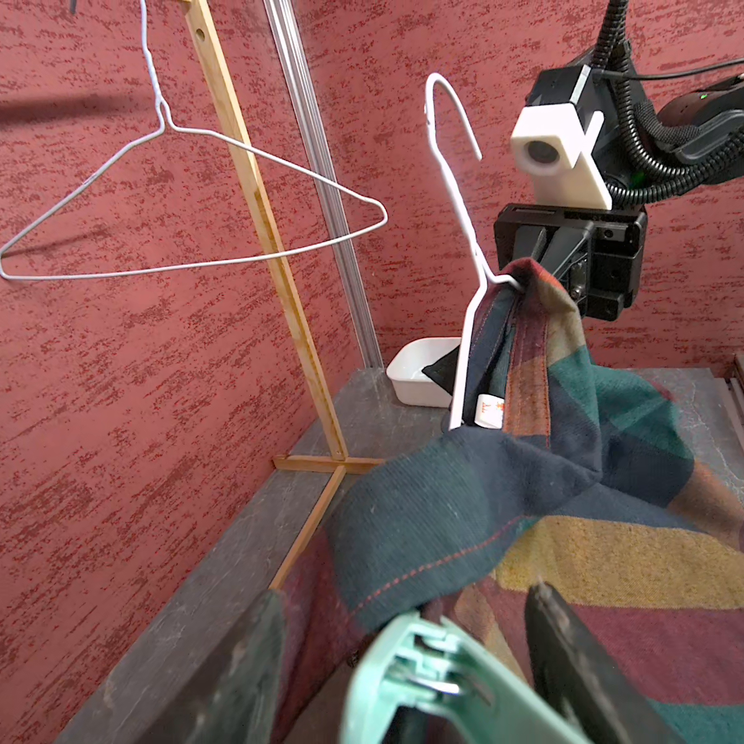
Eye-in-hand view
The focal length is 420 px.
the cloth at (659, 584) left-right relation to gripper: right
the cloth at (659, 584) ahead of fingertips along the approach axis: 6.2cm
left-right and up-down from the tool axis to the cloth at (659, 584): right: 11.3cm / down: 7.5cm
